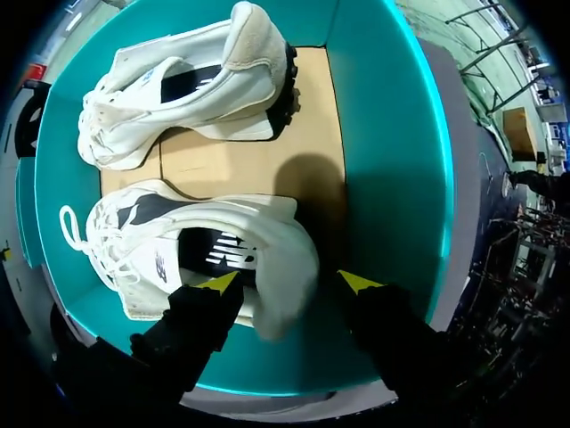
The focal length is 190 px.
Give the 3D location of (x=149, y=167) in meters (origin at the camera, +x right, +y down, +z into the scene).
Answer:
(-0.172, -0.047, 0.183)

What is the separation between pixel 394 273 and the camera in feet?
0.333

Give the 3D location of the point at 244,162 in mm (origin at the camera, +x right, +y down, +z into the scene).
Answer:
(-46, -43, 187)

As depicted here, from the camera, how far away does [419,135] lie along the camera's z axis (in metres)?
0.067

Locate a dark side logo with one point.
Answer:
(179,259)

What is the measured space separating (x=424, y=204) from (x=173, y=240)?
14.1 centimetres

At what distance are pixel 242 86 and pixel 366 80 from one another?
0.085m

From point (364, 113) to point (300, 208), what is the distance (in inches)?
4.33

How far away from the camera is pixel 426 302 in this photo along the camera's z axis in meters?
0.066

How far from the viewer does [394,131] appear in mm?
88

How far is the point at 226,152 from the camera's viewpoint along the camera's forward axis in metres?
0.185

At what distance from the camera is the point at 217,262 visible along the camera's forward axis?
0.488ft

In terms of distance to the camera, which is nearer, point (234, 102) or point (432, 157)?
point (432, 157)

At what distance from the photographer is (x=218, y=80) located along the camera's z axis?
0.085m

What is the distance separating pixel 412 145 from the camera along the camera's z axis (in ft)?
0.245

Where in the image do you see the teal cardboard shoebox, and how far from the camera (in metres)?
(392, 160), 0.098 metres

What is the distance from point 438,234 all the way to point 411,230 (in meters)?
0.023

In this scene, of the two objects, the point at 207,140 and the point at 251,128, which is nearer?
the point at 251,128

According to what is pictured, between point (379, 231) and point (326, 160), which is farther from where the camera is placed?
point (326, 160)
